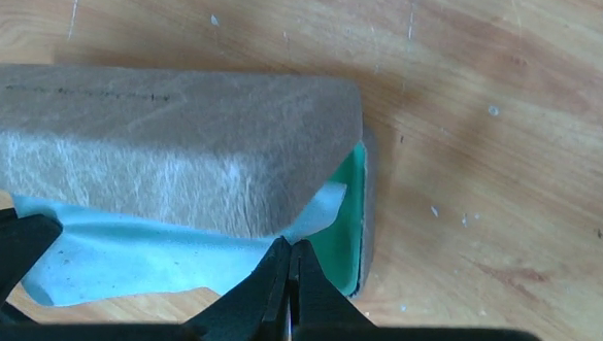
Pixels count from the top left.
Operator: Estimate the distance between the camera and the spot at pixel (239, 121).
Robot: Somewhere near 10.3 cm.
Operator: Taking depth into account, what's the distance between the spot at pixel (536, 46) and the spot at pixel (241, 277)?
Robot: 12.5 cm
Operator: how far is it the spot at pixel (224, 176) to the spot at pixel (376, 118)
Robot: About 8.4 cm, straight-line.
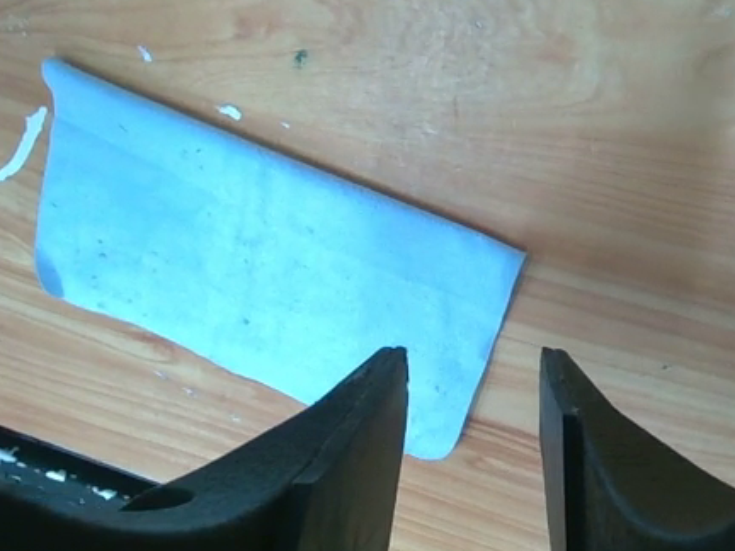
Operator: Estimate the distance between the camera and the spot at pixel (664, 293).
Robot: Somewhere near 16.7 cm.
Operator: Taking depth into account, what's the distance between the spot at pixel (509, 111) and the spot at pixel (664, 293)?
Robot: 5.7 cm
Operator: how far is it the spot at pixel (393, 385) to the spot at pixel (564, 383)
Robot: About 3.4 cm, straight-line.
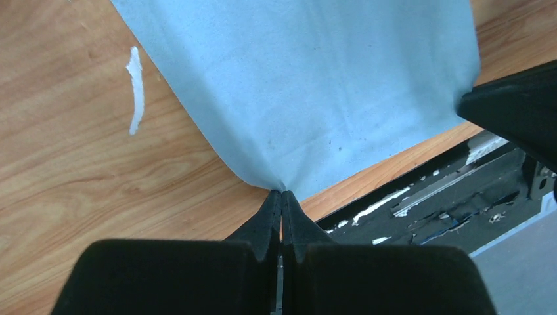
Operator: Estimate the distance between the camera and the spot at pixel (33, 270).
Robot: Somewhere near 13.0 cm.
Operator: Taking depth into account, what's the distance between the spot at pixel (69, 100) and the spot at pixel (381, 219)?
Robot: 18.2 cm
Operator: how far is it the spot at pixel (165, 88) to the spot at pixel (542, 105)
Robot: About 14.9 cm, straight-line.
